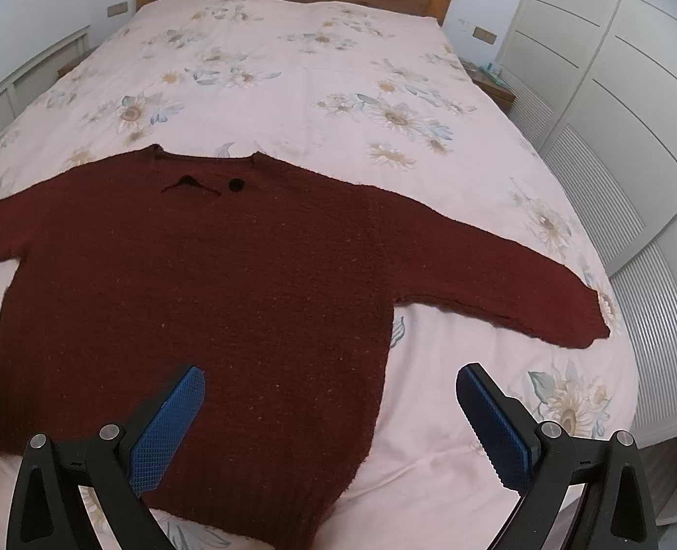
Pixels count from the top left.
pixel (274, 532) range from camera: 179mm
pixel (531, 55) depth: 1176mm
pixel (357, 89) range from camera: 628mm
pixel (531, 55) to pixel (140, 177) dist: 2057mm
